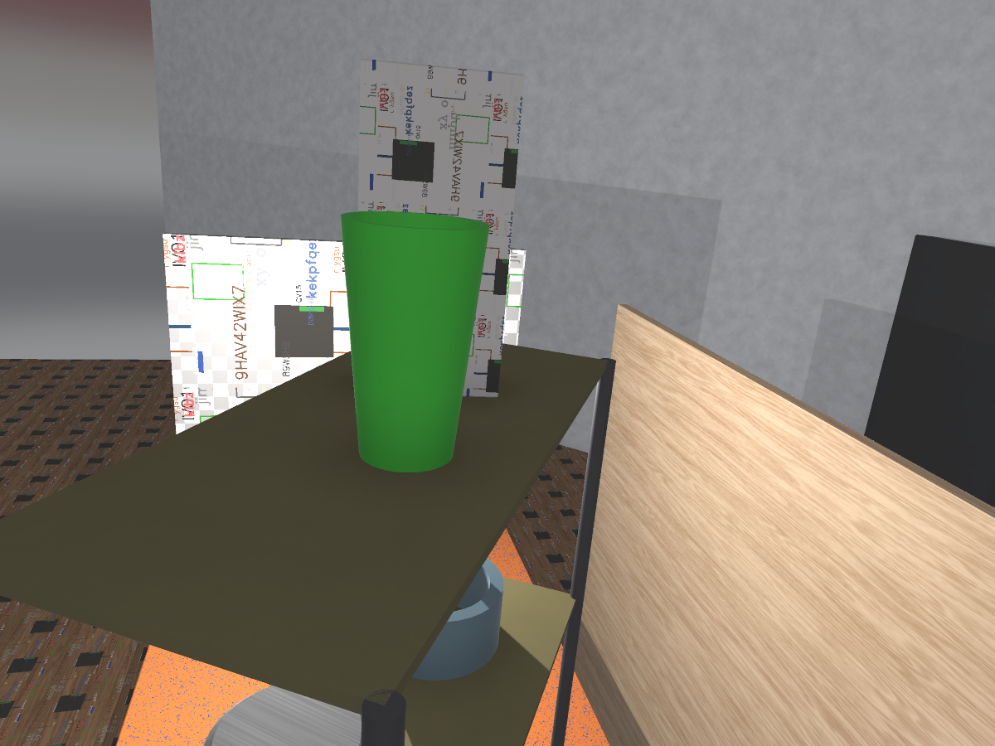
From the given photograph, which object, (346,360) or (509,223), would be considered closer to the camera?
(509,223)

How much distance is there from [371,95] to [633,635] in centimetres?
131.5

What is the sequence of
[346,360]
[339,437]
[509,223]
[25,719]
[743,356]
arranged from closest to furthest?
[339,437] < [509,223] < [346,360] < [25,719] < [743,356]

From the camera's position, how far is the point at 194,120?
4755 mm

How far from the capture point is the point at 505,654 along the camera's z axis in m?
0.515

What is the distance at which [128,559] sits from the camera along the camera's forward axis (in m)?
0.243

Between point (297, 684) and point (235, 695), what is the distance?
0.945 metres

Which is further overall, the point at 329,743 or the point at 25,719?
the point at 25,719

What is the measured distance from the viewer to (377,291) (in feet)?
0.958

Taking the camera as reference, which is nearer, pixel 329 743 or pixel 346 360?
pixel 329 743

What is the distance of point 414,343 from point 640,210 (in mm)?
3241

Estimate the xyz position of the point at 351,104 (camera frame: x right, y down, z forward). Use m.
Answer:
(-0.849, -1.556, 4.074)

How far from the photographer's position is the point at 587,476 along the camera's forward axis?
0.553m

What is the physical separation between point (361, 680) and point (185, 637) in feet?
0.184

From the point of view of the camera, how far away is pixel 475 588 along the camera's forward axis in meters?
0.548

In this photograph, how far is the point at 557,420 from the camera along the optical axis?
401mm

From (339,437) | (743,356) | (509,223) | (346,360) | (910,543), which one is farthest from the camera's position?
(743,356)

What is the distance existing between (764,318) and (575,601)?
288.3cm

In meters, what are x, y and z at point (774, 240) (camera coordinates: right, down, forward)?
(1.222, -0.583, 3.095)

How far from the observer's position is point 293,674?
198mm

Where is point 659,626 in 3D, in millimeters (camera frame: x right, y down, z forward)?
(306, 479, 1326)

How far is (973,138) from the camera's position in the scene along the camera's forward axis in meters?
2.663

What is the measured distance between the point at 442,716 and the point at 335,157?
4167 mm
